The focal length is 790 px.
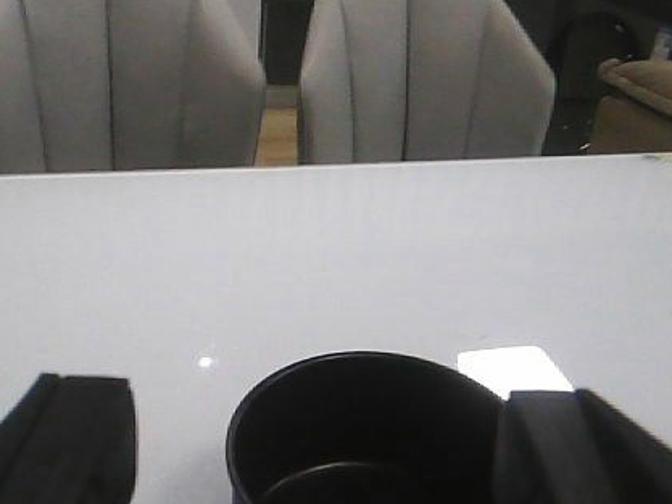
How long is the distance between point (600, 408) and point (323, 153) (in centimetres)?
126.4

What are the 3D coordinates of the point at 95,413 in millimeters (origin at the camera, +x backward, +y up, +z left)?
(-97, -20, 30)

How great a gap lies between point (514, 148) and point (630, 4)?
950 millimetres

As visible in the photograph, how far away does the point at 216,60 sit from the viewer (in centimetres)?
130.1

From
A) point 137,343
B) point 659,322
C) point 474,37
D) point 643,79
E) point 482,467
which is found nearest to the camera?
point 482,467

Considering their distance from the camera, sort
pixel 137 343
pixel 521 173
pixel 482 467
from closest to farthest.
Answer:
pixel 482 467 → pixel 137 343 → pixel 521 173

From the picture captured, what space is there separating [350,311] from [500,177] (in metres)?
0.39

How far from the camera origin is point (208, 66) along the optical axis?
1309 mm

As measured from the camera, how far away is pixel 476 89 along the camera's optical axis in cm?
145.3

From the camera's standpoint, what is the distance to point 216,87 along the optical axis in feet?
4.30

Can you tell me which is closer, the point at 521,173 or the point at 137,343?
the point at 137,343

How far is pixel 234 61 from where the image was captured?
1295 millimetres

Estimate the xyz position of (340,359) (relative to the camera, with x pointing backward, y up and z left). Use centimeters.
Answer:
(-48.0, -6.6, -0.3)

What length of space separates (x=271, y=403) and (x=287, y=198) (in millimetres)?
463

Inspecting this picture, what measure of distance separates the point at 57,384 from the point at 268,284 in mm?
628

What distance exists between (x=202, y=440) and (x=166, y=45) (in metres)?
0.94

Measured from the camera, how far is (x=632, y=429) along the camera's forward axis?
0.10 meters

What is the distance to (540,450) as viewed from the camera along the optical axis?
0.318ft

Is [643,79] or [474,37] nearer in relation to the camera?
[474,37]

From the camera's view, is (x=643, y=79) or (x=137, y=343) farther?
(x=643, y=79)

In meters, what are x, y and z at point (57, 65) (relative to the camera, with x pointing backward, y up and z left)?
(-1.281, 0.304, 0.453)

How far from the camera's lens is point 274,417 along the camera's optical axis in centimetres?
46.7

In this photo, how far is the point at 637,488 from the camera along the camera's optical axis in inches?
3.45
